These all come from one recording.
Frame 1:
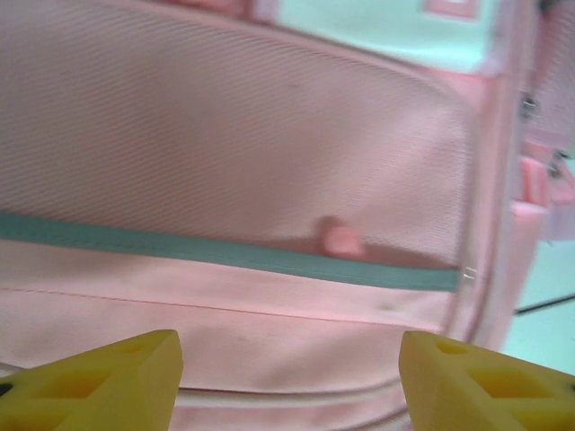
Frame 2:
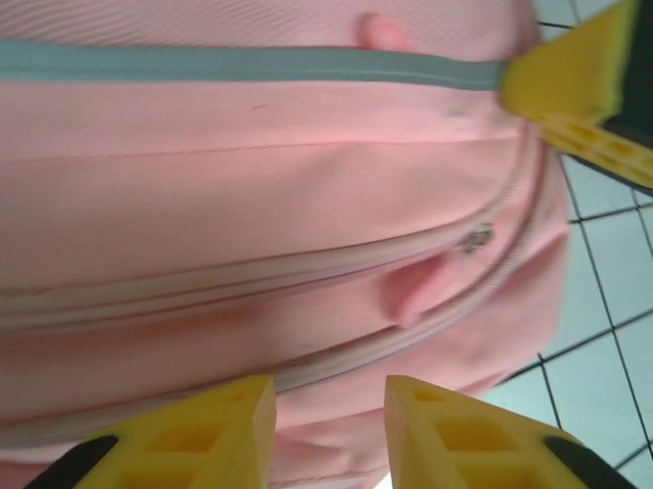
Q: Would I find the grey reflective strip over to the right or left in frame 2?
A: left
